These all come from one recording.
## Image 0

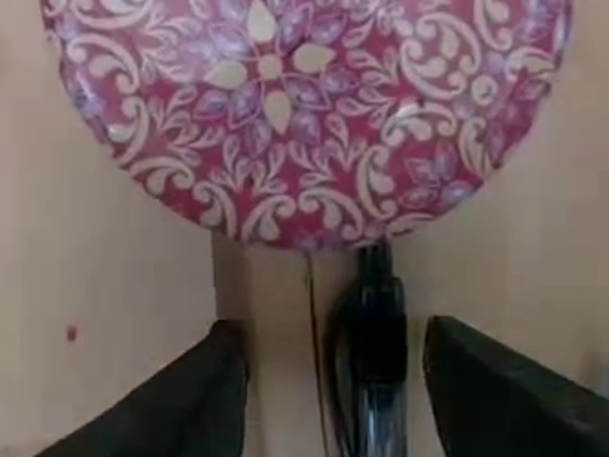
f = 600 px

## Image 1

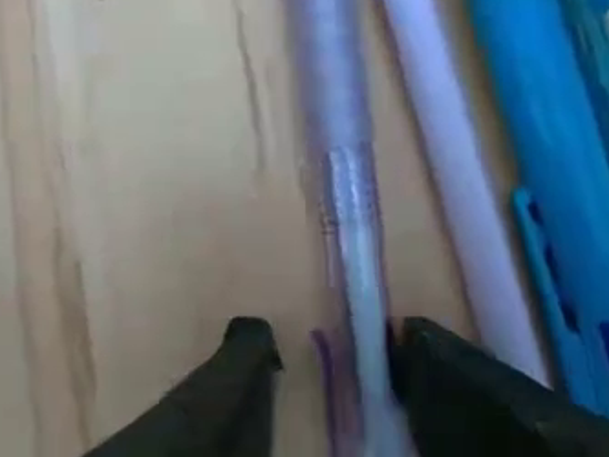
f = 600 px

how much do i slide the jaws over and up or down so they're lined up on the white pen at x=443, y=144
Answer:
right: 1.7 cm, then up: 3.5 cm
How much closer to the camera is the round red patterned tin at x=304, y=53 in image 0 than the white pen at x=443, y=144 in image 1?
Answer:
4.1 cm
